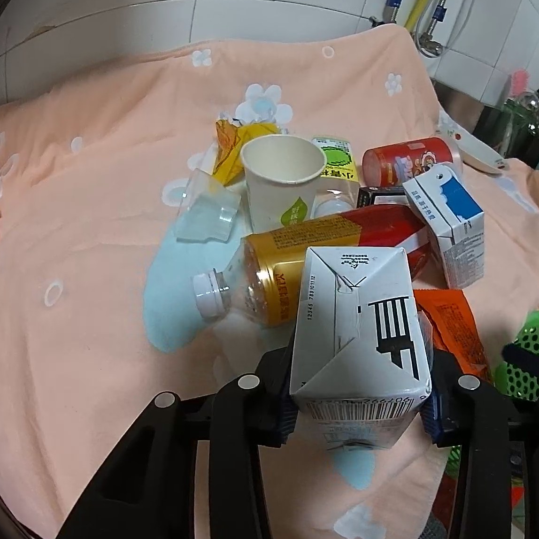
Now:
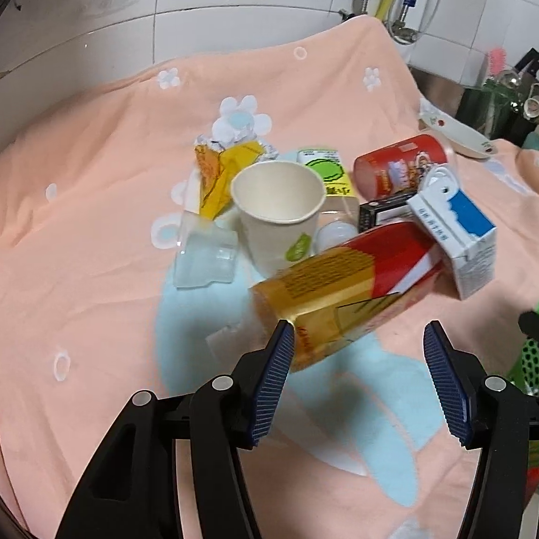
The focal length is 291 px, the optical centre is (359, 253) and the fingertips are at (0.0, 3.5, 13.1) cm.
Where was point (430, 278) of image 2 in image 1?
[417, 259]
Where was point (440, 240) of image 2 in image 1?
[428, 220]
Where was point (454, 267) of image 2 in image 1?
[440, 249]
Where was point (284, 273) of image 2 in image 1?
[275, 229]
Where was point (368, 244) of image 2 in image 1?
[359, 217]
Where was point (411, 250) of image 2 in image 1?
[400, 228]
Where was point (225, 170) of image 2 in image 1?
[240, 141]
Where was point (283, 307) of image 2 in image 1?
[267, 255]
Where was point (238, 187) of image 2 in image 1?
[247, 150]
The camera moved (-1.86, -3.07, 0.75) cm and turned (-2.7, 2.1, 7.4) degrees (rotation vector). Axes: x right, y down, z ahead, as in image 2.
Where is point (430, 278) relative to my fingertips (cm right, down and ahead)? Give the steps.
Same point in image 1: (417, 259)
Lens distortion: small
With the camera's turn undone = (417, 259) rotated by (2.7, -2.1, -7.4) degrees = (405, 239)
Parallax in y = 239 - 278 = -39 px
Pixels from centre = 239 - 253 = -14 px
Depth = (focal length * move down - pixels from centre * move ahead) / parallax = (291 * (-3.07) - (-14) * 0.75) / (-39) = (-893.37 - (-10.5)) / (-39) = -882.87 / (-39) = 22.6 cm
Right of the camera ~ 5.7 cm
Down from the camera ~ 1.9 cm
From the fingertips = (right, down, depth) - fingertips = (5.7, 1.9, 22.6) - (0.0, 3.5, 13.1) = (5.7, -1.6, 9.5) cm
Would closing now pinch that exact spot? no
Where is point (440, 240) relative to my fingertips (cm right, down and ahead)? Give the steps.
Same point in image 1: (428, 220)
Lens distortion: small
With the camera's turn undone = (428, 220) rotated by (2.7, -2.1, -7.4) degrees = (412, 198)
Parallax in y = 198 - 240 = -42 px
Pixels from centre = 198 - 253 = -55 px
Depth = (focal length * move down - pixels from centre * move ahead) / parallax = (291 * (-3.07) - (-55) * 0.75) / (-42) = (-893.37 - (-41.25)) / (-42) = -852.12 / (-42) = 20.3 cm
Right of the camera ~ 5.9 cm
Down from the camera ~ -0.9 cm
From the fingertips = (right, down, depth) - fingertips = (5.9, -0.9, 20.3) - (0.0, 3.5, 13.1) = (5.9, -4.4, 7.2) cm
Would closing now pinch that exact spot? no
